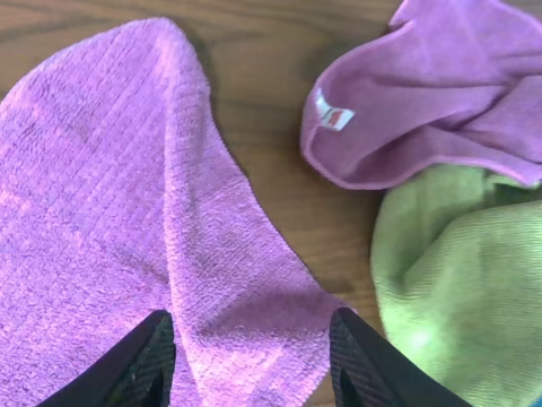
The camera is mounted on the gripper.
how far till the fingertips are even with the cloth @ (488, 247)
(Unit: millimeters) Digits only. 131
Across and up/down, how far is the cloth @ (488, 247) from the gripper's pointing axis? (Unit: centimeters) right by 15.5, then down by 5.3
